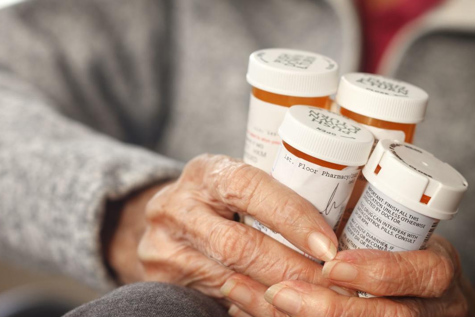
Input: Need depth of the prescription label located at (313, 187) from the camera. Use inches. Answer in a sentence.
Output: Seen from the camera, the prescription label located at (313, 187) lies at a depth of 8.8 in.
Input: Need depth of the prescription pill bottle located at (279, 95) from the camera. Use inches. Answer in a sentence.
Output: Seen from the camera, the prescription pill bottle located at (279, 95) lies at a depth of 9.5 in.
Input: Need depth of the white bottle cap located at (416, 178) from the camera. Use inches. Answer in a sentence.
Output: Seen from the camera, the white bottle cap located at (416, 178) lies at a depth of 8.1 in.
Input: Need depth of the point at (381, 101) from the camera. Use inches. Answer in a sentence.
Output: Seen from the camera, the point at (381, 101) lies at a depth of 9.0 in.
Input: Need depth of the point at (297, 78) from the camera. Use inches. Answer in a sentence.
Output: Seen from the camera, the point at (297, 78) lies at a depth of 9.2 in.
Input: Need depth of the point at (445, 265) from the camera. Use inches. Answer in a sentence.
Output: Seen from the camera, the point at (445, 265) lies at a depth of 8.9 in.
